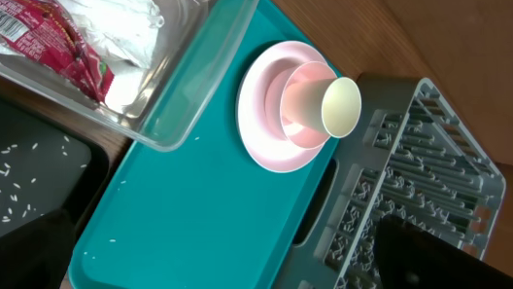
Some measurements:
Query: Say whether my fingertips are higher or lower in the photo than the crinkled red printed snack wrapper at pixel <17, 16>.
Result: Lower.
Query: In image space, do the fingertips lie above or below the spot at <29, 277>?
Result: Above.
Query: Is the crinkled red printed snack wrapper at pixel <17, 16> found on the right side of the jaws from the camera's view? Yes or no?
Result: No.
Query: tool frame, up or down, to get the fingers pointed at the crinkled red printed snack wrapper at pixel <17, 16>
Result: Up.
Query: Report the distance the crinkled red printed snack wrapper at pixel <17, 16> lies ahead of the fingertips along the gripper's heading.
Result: About 17.9 cm.
